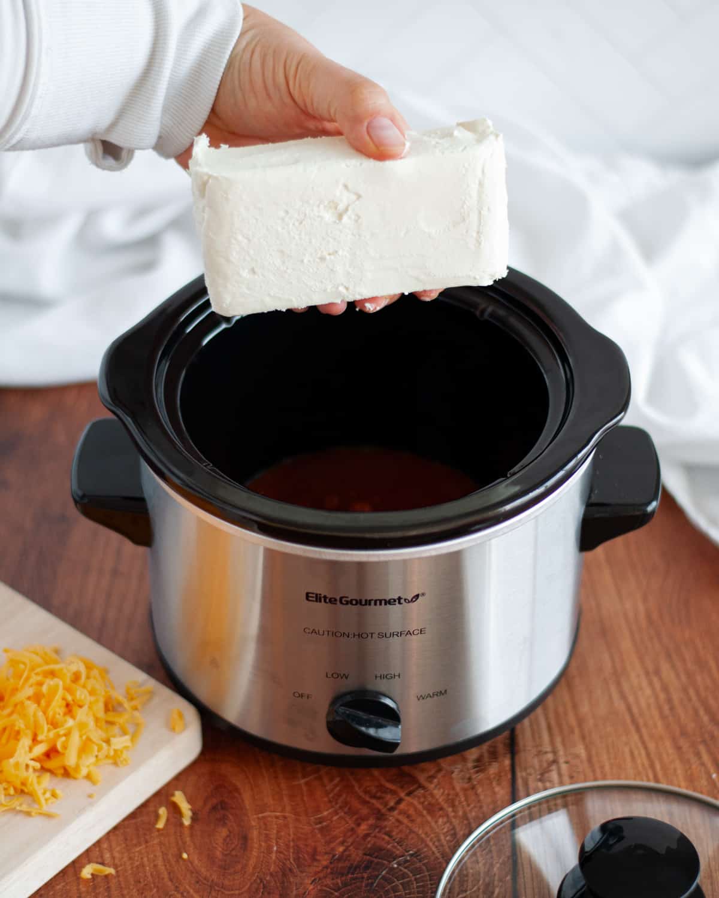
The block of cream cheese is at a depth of 60.3 cm.
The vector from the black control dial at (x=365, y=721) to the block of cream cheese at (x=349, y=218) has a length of 19.6 cm.
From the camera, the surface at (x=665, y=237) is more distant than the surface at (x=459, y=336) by 20.9 cm.
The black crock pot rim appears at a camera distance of 58.9 cm.
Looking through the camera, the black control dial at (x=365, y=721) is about 64.0 cm away.
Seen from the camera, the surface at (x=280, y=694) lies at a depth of 65.2 cm.
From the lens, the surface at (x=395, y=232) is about 60.9 cm away.
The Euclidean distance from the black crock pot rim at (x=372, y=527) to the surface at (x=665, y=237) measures 41.4 cm.
